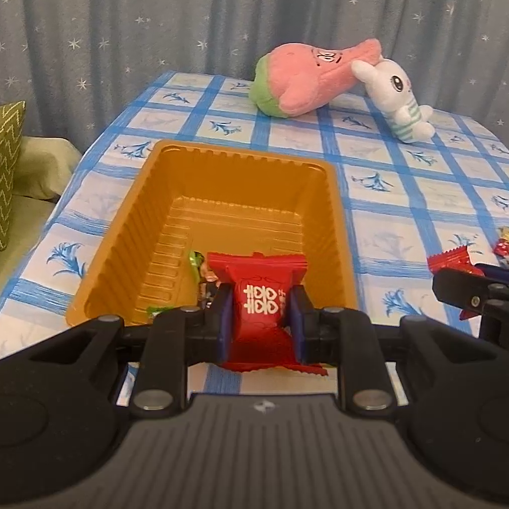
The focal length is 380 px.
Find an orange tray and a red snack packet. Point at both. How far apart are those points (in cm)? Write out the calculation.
Orange tray: at (196, 197), depth: about 46.1 cm
Red snack packet: at (261, 279), depth: about 15.2 cm
Offset across the image: about 8.9 cm
Depth offset = 46.1 - 15.2 = 30.9 cm
Distance = sqrt(offset across the image^2 + depth offset^2) = sqrt(8.9^2 + 30.9^2) = 32.2 cm
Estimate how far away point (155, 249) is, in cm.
38.5
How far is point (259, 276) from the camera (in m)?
0.15
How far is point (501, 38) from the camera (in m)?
0.78
